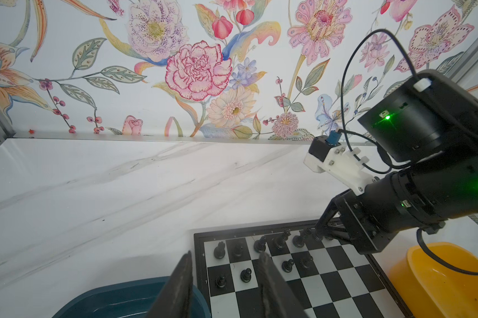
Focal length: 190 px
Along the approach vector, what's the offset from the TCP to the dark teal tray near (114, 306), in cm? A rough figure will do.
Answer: About 7 cm.
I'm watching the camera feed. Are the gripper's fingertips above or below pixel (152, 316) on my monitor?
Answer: The gripper's fingertips appear above pixel (152, 316) in the image.
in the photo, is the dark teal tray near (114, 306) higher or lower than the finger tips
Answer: In the photo, the dark teal tray near (114, 306) appears lower than the finger tips.
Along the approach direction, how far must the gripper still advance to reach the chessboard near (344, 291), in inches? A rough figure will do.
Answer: Around 4 in forward.
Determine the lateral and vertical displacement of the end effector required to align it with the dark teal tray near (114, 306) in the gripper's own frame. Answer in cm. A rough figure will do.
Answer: Aligning the claw with the dark teal tray near (114, 306) in the end effector's frame takes 13 cm left and 16 cm down.
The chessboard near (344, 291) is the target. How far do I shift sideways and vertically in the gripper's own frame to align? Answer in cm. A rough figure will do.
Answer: The alignment correction needed for the chessboard near (344, 291) in the gripper's own frame is 19 cm right and 22 cm down.
